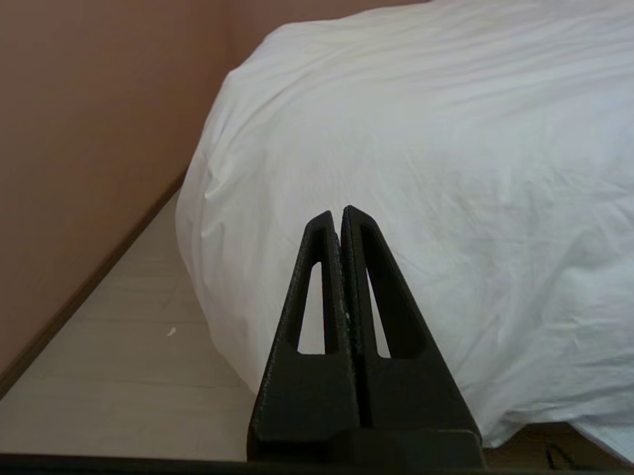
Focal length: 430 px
Q1. Verify: the spot at (496, 187) has smaller depth from the camera than the spot at (17, 219). (Y/N)
A1. Y

Q2. The spot at (555, 294) is less than 20 centimeters from camera, true? (Y/N)
A2. N

Q3. How far from the camera would you say the spot at (144, 304) is? Tell me briefly.
A3. It's roughly 120.8 centimeters from the lens.

Q4. Please identify which of the spot at (139, 148) and the spot at (84, 348) is nearest the camera. Tell me briefly.
A4. Should be the spot at (84, 348).

Q5. I'd like the distance from the camera to the spot at (171, 83). Tell me briefly.
A5. Somewhere near 187.4 centimeters.

